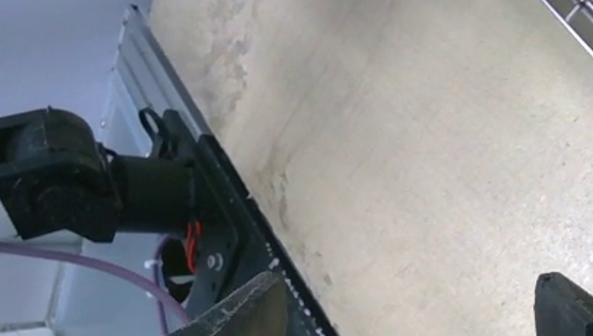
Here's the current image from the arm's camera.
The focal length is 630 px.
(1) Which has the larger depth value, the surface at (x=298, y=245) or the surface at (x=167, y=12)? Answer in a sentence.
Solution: It's the surface at (x=167, y=12).
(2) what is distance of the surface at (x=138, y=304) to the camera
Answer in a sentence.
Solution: I'd estimate 67.0 cm.
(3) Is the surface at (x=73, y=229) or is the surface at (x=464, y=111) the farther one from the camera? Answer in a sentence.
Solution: The surface at (x=73, y=229) is further away.
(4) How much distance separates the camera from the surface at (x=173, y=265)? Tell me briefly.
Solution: 57.4 cm, roughly.
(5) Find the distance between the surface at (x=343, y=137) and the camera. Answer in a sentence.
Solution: The camera is 39.0 cm from the surface at (x=343, y=137).
